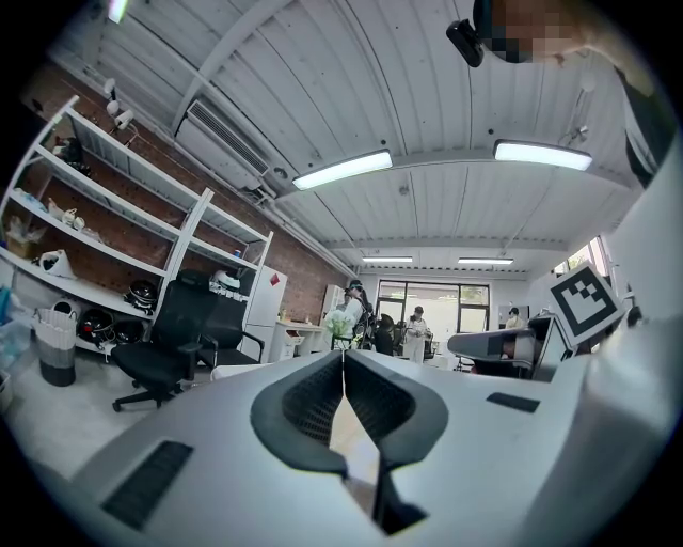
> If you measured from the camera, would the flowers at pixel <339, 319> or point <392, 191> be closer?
flowers at pixel <339, 319>
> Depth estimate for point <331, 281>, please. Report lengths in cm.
479.3
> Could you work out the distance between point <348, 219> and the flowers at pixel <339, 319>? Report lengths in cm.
257.2
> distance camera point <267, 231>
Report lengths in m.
2.825
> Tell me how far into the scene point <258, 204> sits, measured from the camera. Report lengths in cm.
240.1
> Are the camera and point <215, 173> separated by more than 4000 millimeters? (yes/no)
no
